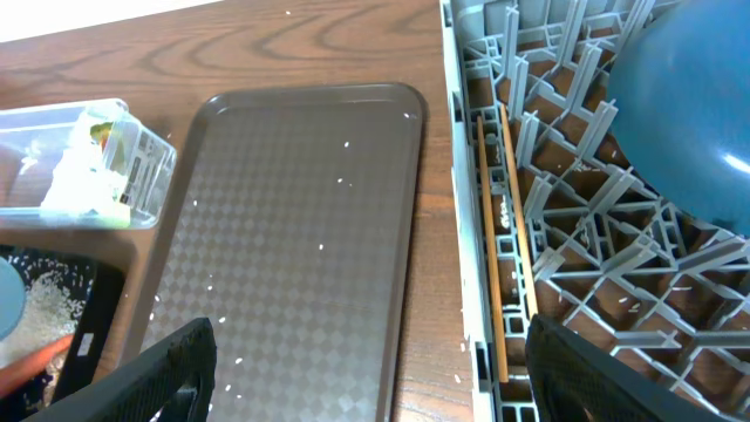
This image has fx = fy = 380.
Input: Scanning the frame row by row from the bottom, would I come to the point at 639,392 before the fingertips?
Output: Yes.
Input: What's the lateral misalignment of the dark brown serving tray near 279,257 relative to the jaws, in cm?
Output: My estimate is 10.0 cm left.
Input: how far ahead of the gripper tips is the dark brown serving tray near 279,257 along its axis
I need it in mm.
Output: I'd say 273 mm.
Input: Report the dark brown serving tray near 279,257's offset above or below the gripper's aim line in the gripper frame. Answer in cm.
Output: Go 14.3 cm down.
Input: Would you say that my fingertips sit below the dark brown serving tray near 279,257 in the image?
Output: Yes.
